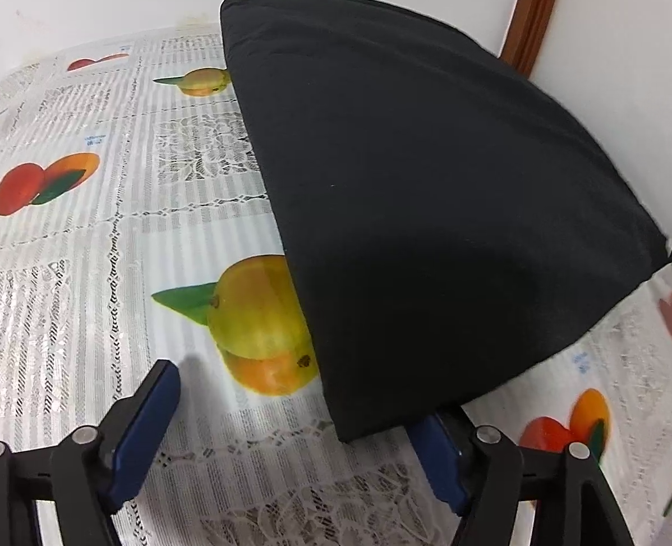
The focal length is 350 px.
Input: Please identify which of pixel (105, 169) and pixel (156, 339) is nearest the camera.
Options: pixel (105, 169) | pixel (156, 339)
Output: pixel (156, 339)
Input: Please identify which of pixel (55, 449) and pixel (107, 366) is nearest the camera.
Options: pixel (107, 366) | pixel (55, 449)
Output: pixel (55, 449)
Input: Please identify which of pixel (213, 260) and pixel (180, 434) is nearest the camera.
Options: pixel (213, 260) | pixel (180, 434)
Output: pixel (180, 434)
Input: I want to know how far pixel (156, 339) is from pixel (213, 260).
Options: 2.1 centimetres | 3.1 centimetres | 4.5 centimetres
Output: 4.5 centimetres
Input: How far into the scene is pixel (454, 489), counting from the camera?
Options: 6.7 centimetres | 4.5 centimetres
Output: 6.7 centimetres
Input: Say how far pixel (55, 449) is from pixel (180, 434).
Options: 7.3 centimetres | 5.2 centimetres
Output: 5.2 centimetres
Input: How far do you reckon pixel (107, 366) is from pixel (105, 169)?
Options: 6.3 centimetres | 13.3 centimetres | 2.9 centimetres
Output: 13.3 centimetres
